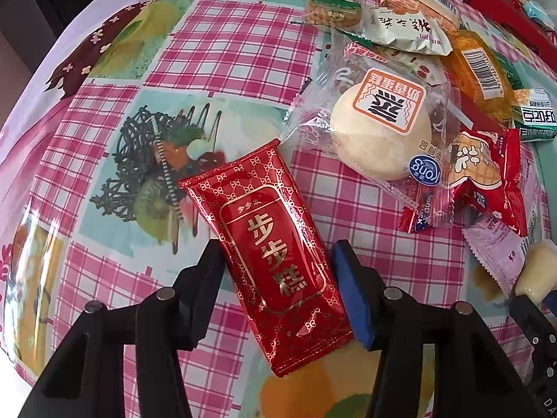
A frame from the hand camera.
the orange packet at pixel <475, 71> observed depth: 0.13 metres
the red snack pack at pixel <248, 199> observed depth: 0.11 metres
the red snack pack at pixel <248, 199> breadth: 0.04 metres
